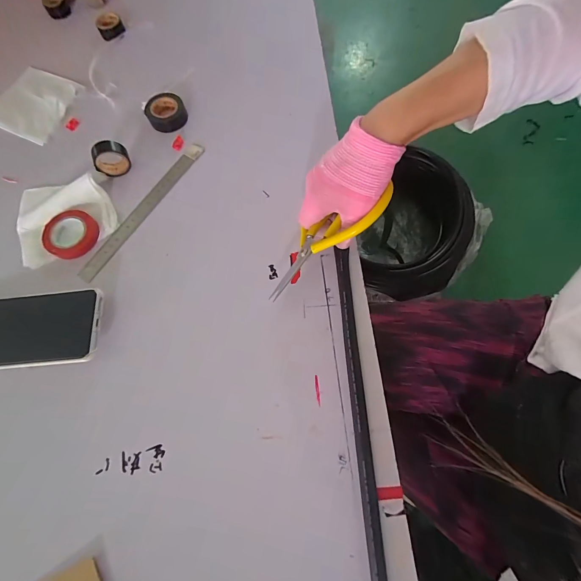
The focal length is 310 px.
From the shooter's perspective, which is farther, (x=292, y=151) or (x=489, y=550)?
(x=292, y=151)

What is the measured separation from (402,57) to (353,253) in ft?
5.080

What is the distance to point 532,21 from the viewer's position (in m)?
0.218

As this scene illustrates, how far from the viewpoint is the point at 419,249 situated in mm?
1088

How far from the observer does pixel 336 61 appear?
1427 millimetres

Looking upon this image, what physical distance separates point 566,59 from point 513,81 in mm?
34

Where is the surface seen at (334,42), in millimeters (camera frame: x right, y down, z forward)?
(207, -1164, 1435)

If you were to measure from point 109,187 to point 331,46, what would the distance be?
59.55 inches

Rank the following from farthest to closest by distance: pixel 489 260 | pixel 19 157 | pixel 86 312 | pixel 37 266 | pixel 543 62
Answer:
pixel 489 260
pixel 19 157
pixel 37 266
pixel 86 312
pixel 543 62

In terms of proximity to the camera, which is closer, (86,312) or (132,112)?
(86,312)

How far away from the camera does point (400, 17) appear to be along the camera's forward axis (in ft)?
4.679

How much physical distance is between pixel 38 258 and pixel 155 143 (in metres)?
0.211

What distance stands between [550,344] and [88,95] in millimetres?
651

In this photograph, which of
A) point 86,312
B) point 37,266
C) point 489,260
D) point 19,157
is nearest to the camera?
point 86,312

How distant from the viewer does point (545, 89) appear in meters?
0.252

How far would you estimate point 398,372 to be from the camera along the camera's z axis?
1.275 feet

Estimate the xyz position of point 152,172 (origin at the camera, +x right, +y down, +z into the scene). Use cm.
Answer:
(-18.6, -15.9, 41.1)

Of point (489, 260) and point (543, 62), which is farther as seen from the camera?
point (489, 260)

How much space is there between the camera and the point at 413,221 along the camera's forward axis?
3.801ft

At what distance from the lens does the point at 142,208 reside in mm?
382

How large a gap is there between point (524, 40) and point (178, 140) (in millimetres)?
368

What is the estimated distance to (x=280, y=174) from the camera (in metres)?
0.531

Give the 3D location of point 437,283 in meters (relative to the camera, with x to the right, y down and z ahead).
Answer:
(0.454, -0.023, 0.945)
